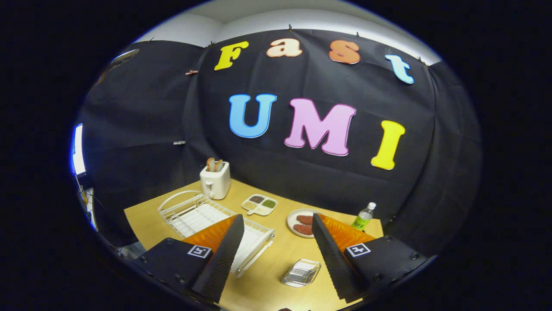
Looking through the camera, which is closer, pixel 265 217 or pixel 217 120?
pixel 265 217

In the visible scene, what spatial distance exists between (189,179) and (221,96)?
88.8 centimetres

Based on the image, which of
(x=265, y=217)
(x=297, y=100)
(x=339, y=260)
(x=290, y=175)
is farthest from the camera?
(x=290, y=175)

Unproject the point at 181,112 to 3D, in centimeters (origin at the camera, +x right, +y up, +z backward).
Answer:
(-83.1, 47.7, -91.9)

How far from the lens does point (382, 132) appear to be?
1.900 feet

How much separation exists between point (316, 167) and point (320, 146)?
13.3 cm

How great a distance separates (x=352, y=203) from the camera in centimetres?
72.5

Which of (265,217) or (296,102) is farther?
(296,102)

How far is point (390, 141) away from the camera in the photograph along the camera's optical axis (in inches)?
22.67

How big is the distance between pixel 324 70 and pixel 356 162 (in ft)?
1.96

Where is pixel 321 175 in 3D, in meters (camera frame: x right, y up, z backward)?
(0.233, -0.088, -0.744)

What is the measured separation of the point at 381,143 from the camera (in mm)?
596

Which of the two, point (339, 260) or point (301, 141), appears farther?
point (301, 141)

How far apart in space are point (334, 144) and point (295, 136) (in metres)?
0.21

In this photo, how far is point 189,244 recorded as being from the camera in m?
0.07

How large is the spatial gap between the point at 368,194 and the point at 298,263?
614 mm

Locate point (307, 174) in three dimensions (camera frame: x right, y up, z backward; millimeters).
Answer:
(158, -83, -770)

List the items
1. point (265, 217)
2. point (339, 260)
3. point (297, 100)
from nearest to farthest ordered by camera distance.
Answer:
1. point (339, 260)
2. point (265, 217)
3. point (297, 100)

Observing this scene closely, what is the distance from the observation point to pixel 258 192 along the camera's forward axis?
0.79 metres

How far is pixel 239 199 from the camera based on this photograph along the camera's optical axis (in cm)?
70.6

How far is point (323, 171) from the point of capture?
736 mm

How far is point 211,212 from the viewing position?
55.0 centimetres

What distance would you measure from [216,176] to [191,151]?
25.26 inches
